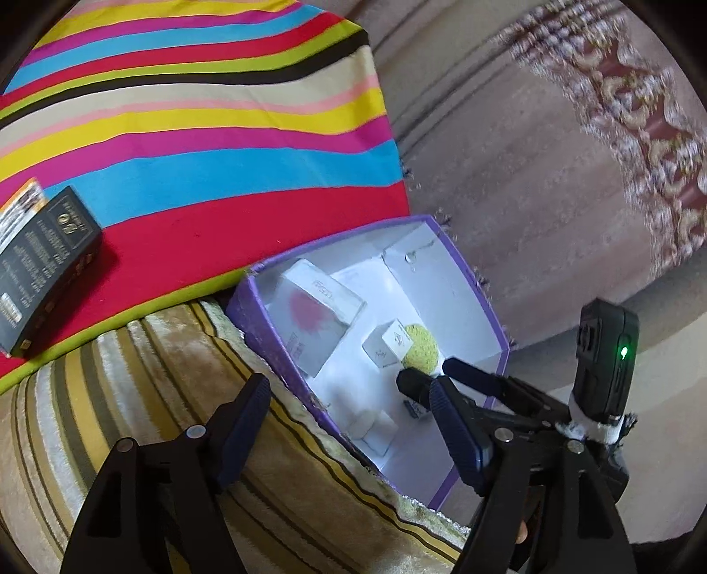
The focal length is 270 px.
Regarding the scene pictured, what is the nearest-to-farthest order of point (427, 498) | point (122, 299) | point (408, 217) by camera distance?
1. point (122, 299)
2. point (427, 498)
3. point (408, 217)

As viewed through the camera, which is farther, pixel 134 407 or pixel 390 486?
pixel 390 486

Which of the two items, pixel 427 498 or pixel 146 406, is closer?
pixel 146 406

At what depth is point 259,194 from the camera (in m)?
0.208

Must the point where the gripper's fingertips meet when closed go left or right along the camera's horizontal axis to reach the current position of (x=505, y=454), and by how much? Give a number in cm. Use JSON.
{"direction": "right", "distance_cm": 4.7}

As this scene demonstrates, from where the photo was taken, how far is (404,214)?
0.346 meters

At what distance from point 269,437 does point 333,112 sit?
41.2 centimetres

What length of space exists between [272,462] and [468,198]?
3.209 feet

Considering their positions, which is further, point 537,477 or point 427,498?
point 427,498

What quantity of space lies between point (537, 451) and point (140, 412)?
14.8 cm

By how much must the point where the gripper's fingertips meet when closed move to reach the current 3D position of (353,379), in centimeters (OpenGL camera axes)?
(0.6, -5.5, -18.5)

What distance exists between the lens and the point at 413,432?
0.329 meters

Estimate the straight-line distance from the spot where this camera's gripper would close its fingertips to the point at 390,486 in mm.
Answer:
76

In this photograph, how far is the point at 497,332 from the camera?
0.368m

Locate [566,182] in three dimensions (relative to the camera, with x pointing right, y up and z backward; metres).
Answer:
(0.687, 0.386, -0.584)

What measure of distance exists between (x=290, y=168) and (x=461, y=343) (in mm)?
357

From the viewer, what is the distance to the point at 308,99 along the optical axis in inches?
12.69

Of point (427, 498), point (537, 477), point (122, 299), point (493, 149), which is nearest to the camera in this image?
point (537, 477)

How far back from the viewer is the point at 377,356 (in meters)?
0.336

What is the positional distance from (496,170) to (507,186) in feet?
0.207

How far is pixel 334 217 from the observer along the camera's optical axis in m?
0.251

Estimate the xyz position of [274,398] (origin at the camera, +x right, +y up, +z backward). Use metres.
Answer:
(-0.037, -0.047, -0.128)

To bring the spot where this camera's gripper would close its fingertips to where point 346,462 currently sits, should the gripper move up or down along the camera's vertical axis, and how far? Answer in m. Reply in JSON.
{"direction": "down", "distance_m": 0.045}

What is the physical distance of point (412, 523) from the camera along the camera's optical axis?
0.104m

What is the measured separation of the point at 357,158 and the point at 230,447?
1.203ft

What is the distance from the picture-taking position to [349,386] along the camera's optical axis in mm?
307

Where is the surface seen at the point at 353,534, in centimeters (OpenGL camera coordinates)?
(0.2, -9.3, -8.1)
